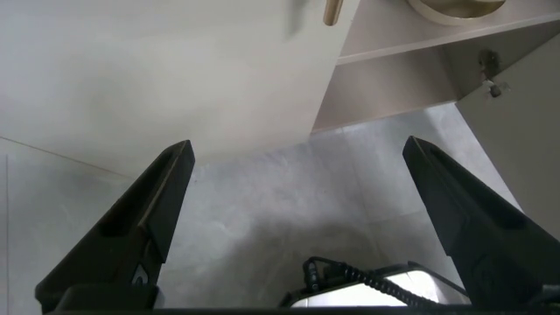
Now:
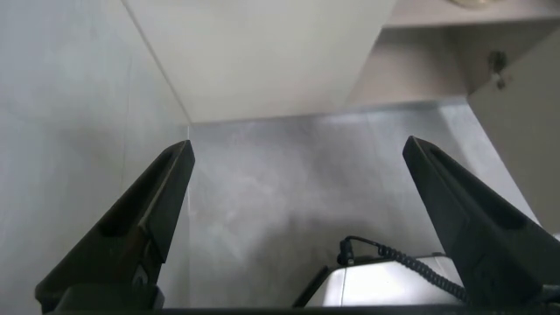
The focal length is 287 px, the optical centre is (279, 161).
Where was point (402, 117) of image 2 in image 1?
[385, 127]
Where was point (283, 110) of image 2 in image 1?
[241, 148]
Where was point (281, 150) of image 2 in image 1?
[250, 183]
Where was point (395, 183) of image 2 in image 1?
[381, 207]
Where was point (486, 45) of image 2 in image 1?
[475, 43]
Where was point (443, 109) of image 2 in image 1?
[431, 112]
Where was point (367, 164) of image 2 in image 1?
[348, 189]
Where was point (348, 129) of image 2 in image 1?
[324, 149]
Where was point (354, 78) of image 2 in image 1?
[315, 113]
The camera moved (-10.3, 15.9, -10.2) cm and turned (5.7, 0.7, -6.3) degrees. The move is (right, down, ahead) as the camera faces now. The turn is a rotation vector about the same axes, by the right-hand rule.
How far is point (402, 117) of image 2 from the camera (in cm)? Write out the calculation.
In image 1: (385, 127)
Lens distortion: small
With the camera's turn undone = (385, 127) rotated by (-5.7, -0.7, 6.3) degrees = (382, 167)
Disparity in y = 167 - 117 = 50 px
Pixels from centre = 167 - 161 = 6 px
Depth = (focal length * move down - pixels from centre * move ahead) / disparity = (287 * 15.9 - 6 * (-10.2)) / 50 = (4563.3 - (-61.2)) / 50 = 4624.5 / 50 = 92.5 cm
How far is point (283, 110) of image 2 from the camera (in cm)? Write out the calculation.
In image 1: (241, 148)
Lens distortion: small
With the camera's turn undone = (241, 148) rotated by (-5.7, -0.7, 6.3) degrees = (238, 172)
Disparity in y = 172 - 110 = 62 px
Pixels from centre = 172 - 161 = 11 px
Depth = (focal length * move down - pixels from centre * move ahead) / disparity = (287 * 15.9 - 11 * (-10.2)) / 62 = (4563.3 - (-112.2)) / 62 = 4675.5 / 62 = 75.4 cm
